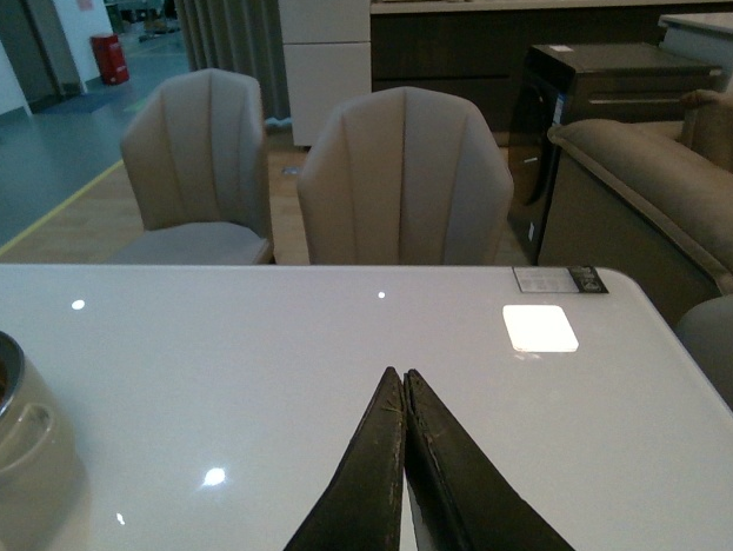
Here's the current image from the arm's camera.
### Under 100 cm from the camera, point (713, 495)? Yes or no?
yes

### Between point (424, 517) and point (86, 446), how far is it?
Roughly 55.2 cm.

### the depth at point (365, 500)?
I'd say 6.4 cm.

